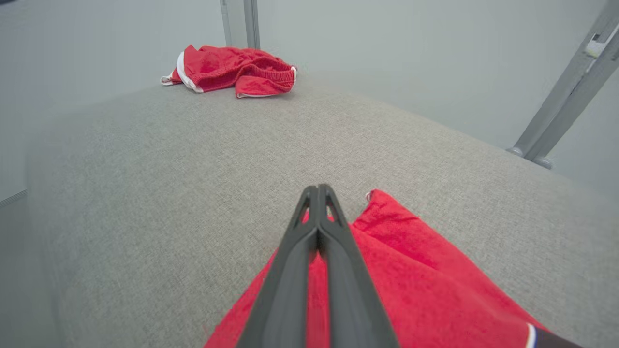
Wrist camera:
Estimate how far from the lens the spot at pixel (x=100, y=18) is. Tell me briefly.
Roughly 55.4 centimeters.
dist the spot at pixel (x=541, y=316) to the spot at pixel (x=100, y=18)? Tell me briefly.
Straight line: 91.4 centimeters.
What's the camera depth reading for the spot at pixel (x=395, y=170)? Tell me briefly.
Roughly 25.4 centimeters.
Looking at this photo, what's the depth of the spot at pixel (x=211, y=319)? Tell me briefly.
About 15.1 centimeters.
Using depth, how far is the spot at pixel (x=91, y=258) from the spot at pixel (x=253, y=206)? Tell me briefly.
13.0 centimeters
Find the depth of the spot at pixel (x=401, y=282). Tell me briefly.
Approximately 14.9 centimeters.
